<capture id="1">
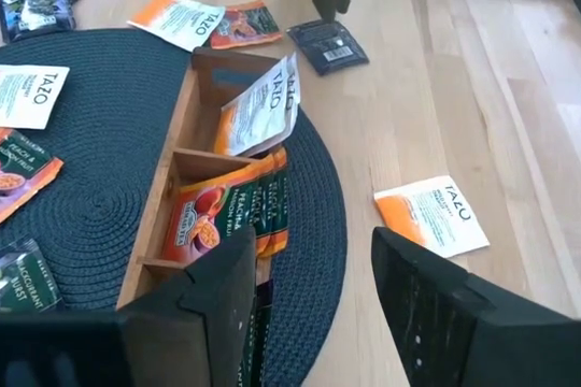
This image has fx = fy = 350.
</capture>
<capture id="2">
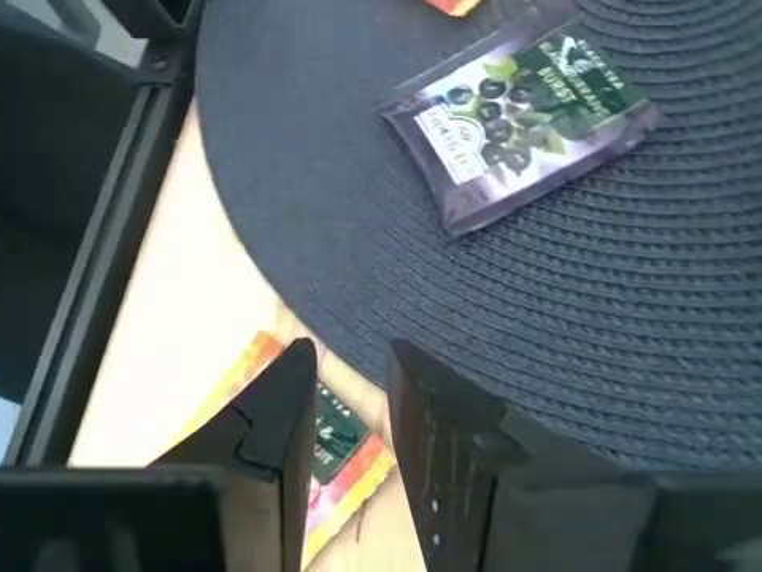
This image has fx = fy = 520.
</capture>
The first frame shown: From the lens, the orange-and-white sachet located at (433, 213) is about 29 cm away.
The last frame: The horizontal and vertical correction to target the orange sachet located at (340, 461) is 0 cm to the left and 6 cm down.
